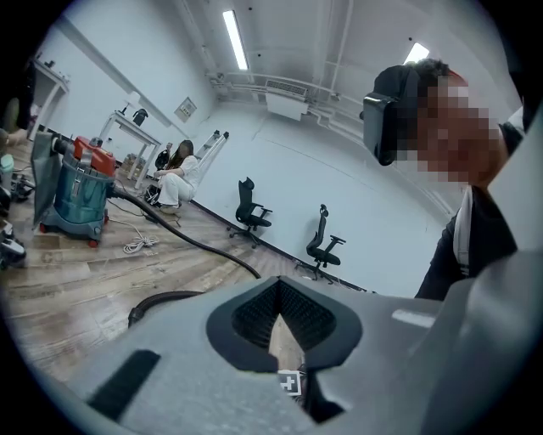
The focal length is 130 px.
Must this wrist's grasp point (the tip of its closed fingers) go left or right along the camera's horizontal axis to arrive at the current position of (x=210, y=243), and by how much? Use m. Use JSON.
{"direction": "left", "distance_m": 0.698}

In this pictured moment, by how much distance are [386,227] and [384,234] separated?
0.17m

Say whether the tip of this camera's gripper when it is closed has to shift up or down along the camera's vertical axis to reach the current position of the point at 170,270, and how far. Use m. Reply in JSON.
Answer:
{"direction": "down", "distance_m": 0.260}

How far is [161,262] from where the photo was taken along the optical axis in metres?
0.58

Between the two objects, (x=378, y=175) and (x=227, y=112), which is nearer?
(x=378, y=175)

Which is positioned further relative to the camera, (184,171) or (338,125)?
(338,125)

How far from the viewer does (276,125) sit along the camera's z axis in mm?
2728

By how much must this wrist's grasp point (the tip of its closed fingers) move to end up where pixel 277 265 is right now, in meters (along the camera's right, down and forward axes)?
(0.008, 0.637, 1.578)

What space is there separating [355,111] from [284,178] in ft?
7.02

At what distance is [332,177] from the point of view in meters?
2.49

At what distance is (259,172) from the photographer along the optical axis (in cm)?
263.1

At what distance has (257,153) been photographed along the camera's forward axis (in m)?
2.68

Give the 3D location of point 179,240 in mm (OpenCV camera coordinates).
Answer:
(-816, 219, 927)

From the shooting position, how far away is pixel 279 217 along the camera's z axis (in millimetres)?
2501

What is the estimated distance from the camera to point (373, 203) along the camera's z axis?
2357 mm

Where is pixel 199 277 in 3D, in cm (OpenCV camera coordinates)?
(-46.7, 38.3, 67.6)

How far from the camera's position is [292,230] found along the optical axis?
8.056ft

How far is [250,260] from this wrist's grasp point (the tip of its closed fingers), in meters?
1.42

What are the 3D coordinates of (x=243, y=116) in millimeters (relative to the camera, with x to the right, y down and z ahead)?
(-861, -2581, 2835)

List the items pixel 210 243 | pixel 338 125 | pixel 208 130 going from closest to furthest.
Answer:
1. pixel 210 243
2. pixel 338 125
3. pixel 208 130

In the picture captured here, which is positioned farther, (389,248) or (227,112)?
(227,112)

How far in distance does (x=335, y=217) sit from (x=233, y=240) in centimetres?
191.8

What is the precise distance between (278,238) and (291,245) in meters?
0.29

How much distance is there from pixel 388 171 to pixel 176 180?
158.62 inches

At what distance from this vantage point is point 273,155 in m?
2.65

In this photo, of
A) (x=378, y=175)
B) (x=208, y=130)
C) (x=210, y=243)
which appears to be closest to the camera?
(x=210, y=243)

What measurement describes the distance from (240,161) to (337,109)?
238.7 cm
